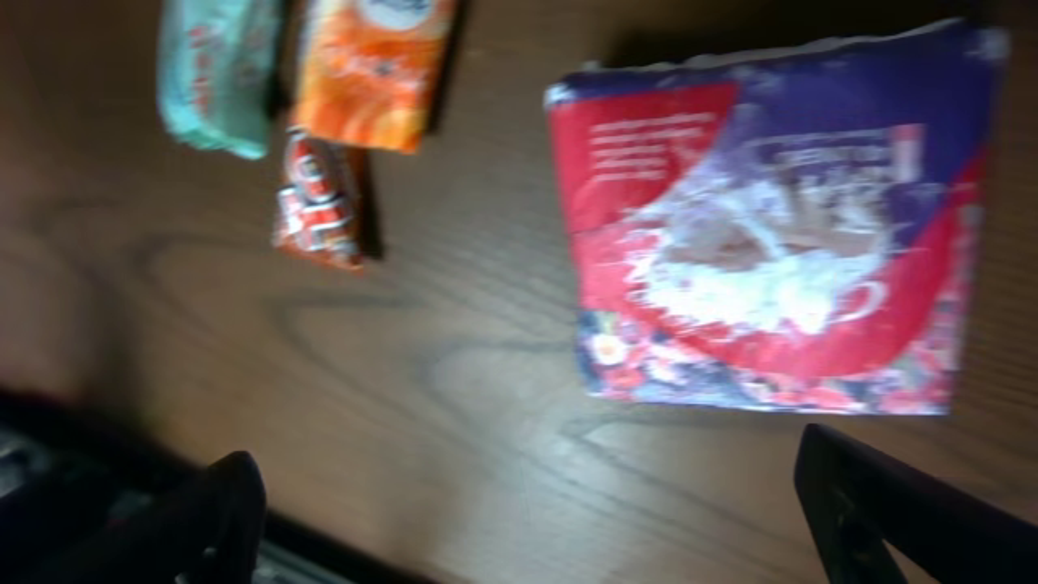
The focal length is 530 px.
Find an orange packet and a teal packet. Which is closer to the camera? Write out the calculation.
Orange packet: at (377, 39), depth ≈ 20.9 cm
Teal packet: at (218, 38), depth ≈ 23.0 cm
Comparison: 20.9 < 23.0
Answer: orange packet
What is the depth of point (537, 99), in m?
0.236
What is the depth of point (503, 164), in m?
0.249
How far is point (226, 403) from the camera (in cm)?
36.0
